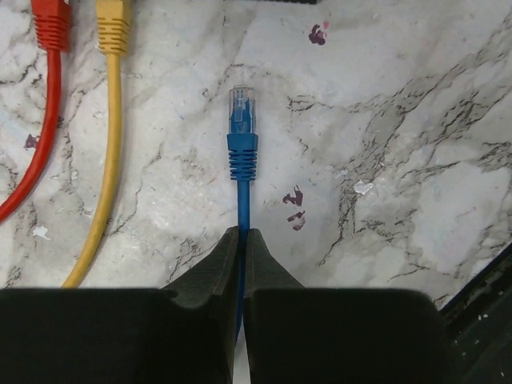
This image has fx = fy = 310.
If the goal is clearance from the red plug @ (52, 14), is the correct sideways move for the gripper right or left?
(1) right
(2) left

1

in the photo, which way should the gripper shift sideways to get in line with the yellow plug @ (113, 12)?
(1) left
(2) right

1

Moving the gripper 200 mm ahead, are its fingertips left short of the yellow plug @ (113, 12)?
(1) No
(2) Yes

1

